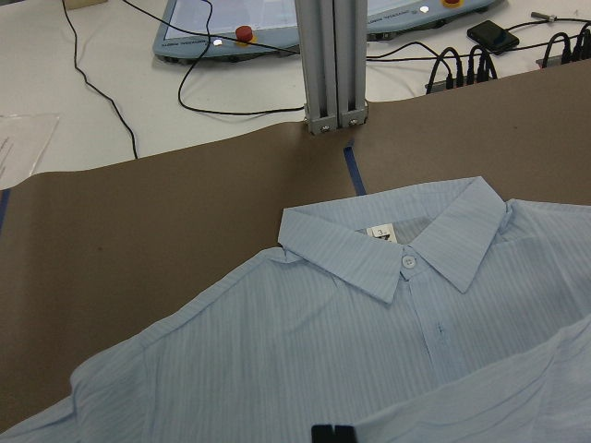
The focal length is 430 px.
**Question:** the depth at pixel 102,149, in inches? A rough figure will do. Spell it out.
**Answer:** twenty-seven inches

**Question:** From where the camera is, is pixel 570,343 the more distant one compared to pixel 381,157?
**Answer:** no

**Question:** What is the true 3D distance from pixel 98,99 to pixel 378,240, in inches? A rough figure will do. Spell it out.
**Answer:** twenty-three inches

